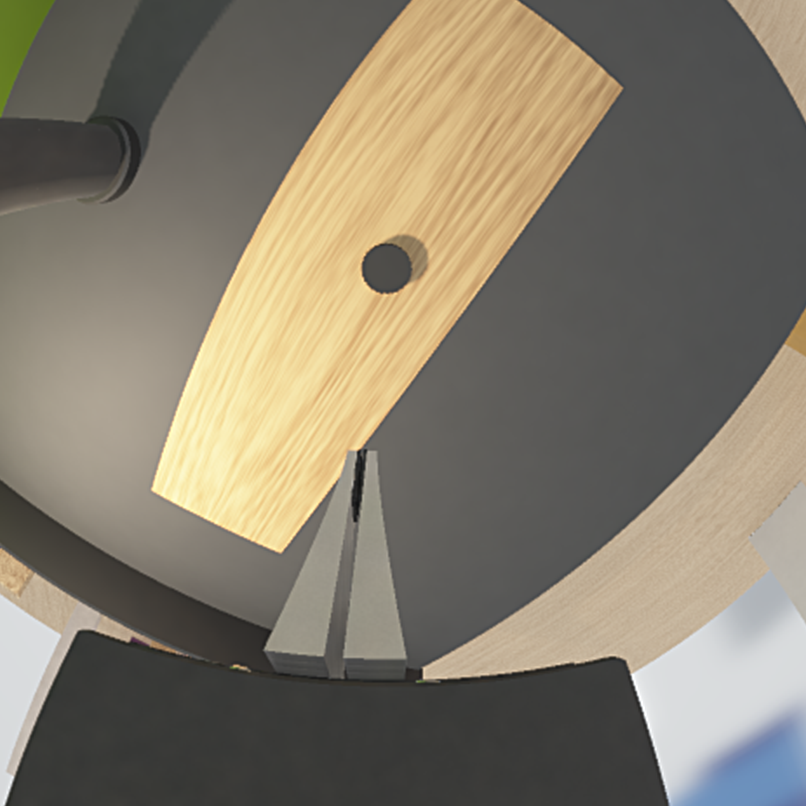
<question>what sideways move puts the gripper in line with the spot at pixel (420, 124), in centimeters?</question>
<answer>3.5 centimeters right</answer>
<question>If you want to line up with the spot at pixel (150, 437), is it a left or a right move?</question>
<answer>left</answer>
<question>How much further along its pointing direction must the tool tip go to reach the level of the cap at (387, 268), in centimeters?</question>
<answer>approximately 22.8 centimeters</answer>
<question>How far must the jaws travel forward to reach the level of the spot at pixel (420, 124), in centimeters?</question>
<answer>approximately 24.0 centimeters</answer>
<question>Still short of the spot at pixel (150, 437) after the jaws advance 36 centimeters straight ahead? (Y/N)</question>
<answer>N</answer>
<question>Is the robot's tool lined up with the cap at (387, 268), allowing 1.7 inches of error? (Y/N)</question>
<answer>Y</answer>
